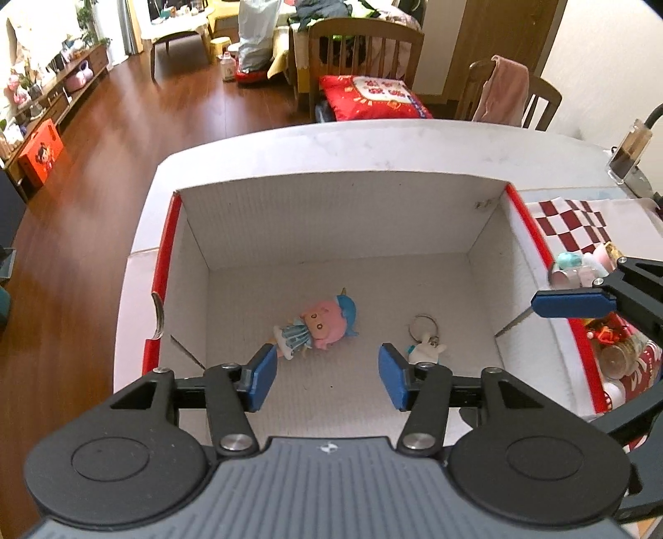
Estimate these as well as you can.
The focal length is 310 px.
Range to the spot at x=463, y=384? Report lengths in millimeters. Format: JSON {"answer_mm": 91}
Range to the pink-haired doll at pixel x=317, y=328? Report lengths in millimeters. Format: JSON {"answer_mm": 240}
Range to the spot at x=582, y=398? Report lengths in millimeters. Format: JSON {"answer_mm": 149}
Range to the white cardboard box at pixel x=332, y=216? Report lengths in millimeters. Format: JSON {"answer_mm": 253}
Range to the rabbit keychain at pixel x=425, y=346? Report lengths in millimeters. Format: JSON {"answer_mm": 247}
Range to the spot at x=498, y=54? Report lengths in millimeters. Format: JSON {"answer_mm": 1663}
